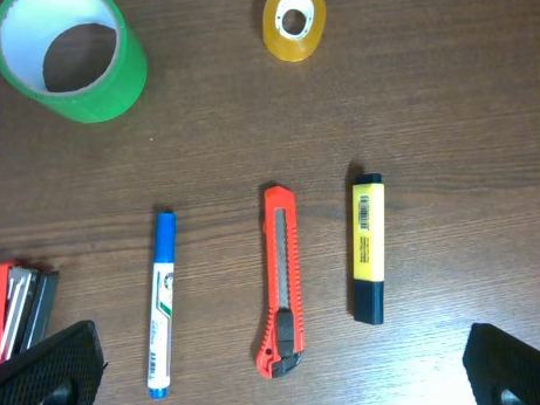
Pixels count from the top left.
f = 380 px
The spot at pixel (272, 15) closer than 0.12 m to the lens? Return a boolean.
false

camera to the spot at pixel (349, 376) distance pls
0.303 m

